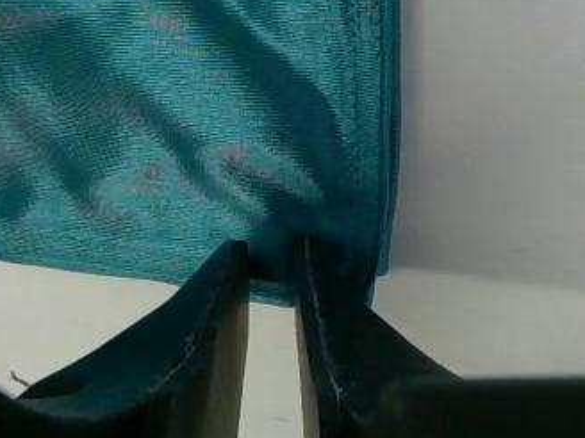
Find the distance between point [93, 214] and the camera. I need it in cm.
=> 16.5 cm
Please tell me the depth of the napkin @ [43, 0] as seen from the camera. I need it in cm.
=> 13.3 cm
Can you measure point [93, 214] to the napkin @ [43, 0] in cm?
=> 5.2 cm
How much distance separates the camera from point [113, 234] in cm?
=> 16.8 cm
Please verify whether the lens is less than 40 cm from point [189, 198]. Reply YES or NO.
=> YES
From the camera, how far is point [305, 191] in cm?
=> 14.3 cm
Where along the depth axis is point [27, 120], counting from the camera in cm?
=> 15.3 cm
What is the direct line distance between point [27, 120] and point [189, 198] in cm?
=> 4.0 cm
